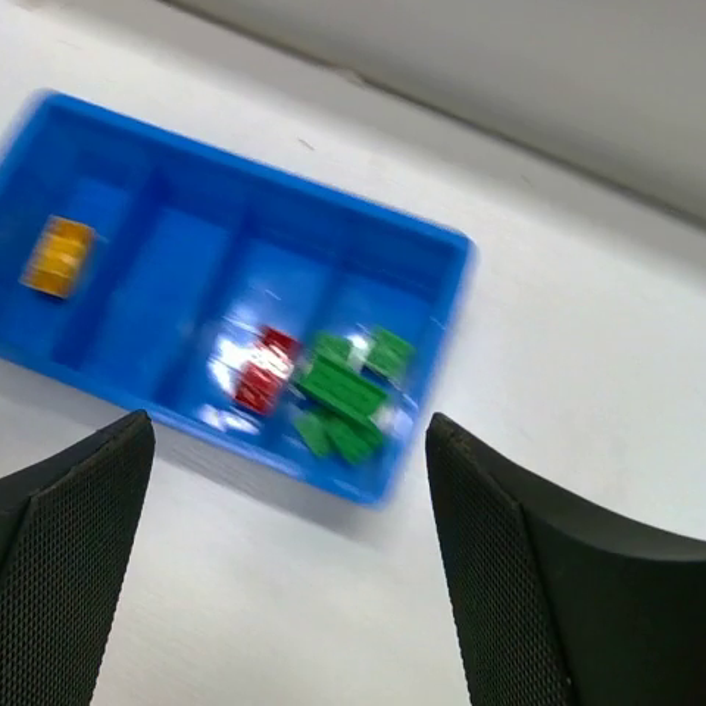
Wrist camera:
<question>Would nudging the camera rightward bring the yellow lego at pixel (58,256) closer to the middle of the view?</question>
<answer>no</answer>
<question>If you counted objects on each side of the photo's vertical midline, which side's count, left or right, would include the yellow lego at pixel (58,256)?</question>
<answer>left</answer>
